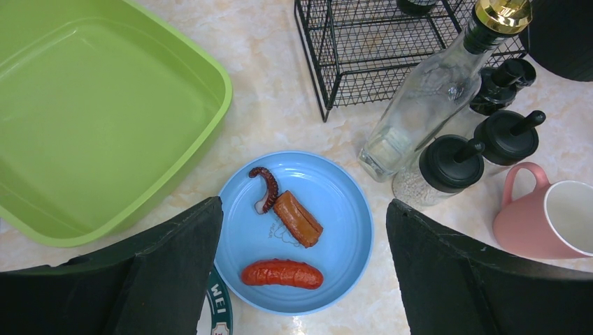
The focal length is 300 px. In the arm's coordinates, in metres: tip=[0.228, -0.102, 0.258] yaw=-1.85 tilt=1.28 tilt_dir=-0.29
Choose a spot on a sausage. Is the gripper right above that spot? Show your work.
Sausage: at (287, 272)
Going straight down, the gripper lands at: (289, 259)
Gap right in the image ≈ -0.004 m
Gap up in the image ≈ -0.016 m
Image right, in the arm's axes = (cos(yaw), sin(yaw)) = (cos(-1.85), sin(-1.85)) = (-0.276, -0.961)
Image up, in the arm's axes = (-sin(yaw), cos(yaw)) = (0.961, -0.276)
Move = gap right · image right + gap up · image up = -0.004 · (-0.276, -0.961) + (-0.016) · (0.961, -0.276) = (-0.014, 0.008) m
New position = tip + move = (0.228, -0.102) + (-0.014, 0.008) = (0.214, -0.094) m
Length of the move = √((-0.014)² + 0.008²) = 0.016 m
Lined up (within 0.02 m)? 0.016 < 0.02, so yes
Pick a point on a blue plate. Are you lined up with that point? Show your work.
Blue plate: at (256, 237)
Going straight down, the gripper lands at: (289, 259)
Gap right in the image ≈ -0.042 m
Gap up in the image ≈ 0.027 m
Image right, in the arm's axes = (cos(yaw), sin(yaw)) = (cos(-1.85), sin(-1.85)) = (-0.276, -0.961)
Image up, in the arm's axes = (-sin(yaw), cos(yaw)) = (0.961, -0.276)
Move = gap right · image right + gap up · image up = -0.042 · (-0.276, -0.961) + 0.027 · (0.961, -0.276) = (0.038, 0.033) m
New position = tip + move = (0.228, -0.102) + (0.038, 0.033) = (0.266, -0.069) m
Length of the move = √(0.038² + 0.033²) = 0.050 m
Lined up (within 0.02 m)? 0.050 ≥ 0.02, so no
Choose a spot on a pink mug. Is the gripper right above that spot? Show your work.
Pink mug: at (542, 228)
Going straight down, the gripper lands at: (289, 259)
Gap right in the image ≈ 0.267 m
Gap up in the image ≈ 0.028 m
Image right, in the arm's axes = (cos(yaw), sin(yaw)) = (cos(-1.85), sin(-1.85)) = (-0.276, -0.961)
Image up, in the arm's axes = (-sin(yaw), cos(yaw)) = (0.961, -0.276)
Move = gap right · image right + gap up · image up = 0.267 · (-0.276, -0.961) + 0.028 · (0.961, -0.276) = (-0.047, -0.264) m
New position = tip + move = (0.228, -0.102) + (-0.047, -0.264) = (0.181, -0.366) m
Length of the move = √((-0.047)² + (-0.264)²) = 0.268 m
Lined up (within 0.02 m)? 0.268 ≥ 0.02, so no
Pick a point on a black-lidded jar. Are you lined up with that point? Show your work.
Black-lidded jar: at (445, 169)
Going straight down, the gripper lands at: (289, 259)
Gap right in the image ≈ 0.158 m
Gap up in the image ≈ 0.083 m
Image right, in the arm's axes = (cos(yaw), sin(yaw)) = (cos(-1.85), sin(-1.85)) = (-0.276, -0.961)
Image up, in the arm's axes = (-sin(yaw), cos(yaw)) = (0.961, -0.276)
Move = gap right · image right + gap up · image up = 0.158 · (-0.276, -0.961) + 0.083 · (0.961, -0.276) = (0.036, -0.175) m
New position = tip + move = (0.228, -0.102) + (0.036, -0.175) = (0.264, -0.277) m
Length of the move = √(0.036² + (-0.175)²) = 0.179 m
Lined up (within 0.02 m)? 0.179 ≥ 0.02, so no
